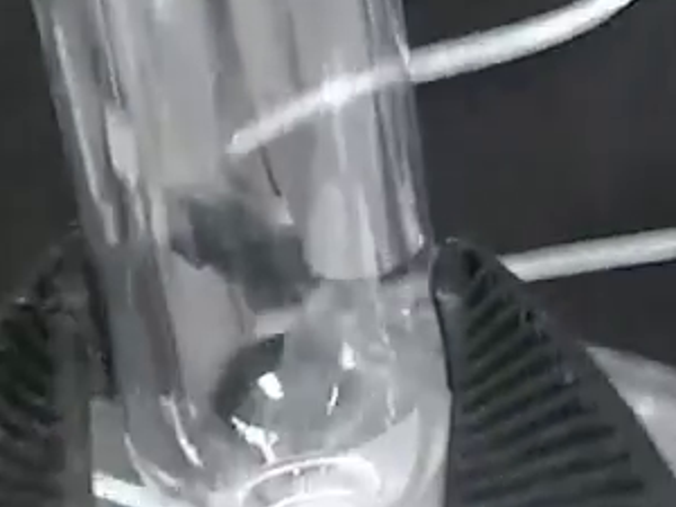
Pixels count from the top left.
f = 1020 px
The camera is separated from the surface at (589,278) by 7.3 inches.
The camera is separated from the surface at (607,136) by 6.8 inches.
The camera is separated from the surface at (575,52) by 6.6 inches.
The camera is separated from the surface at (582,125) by 6.8 inches.
